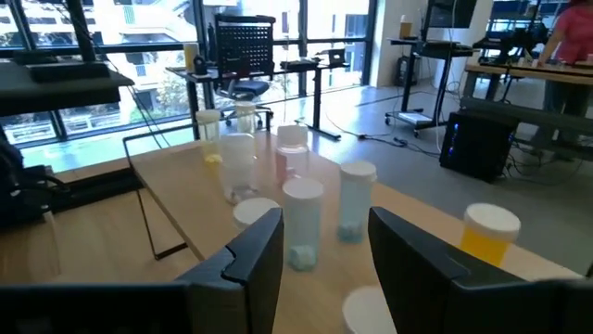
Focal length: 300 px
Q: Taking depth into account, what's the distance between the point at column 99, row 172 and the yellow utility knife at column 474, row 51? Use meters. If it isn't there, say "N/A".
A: N/A
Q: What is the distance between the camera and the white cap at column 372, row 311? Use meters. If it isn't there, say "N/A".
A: I'd estimate 0.183m.
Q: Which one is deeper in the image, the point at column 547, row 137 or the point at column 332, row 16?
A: It would be the point at column 332, row 16.
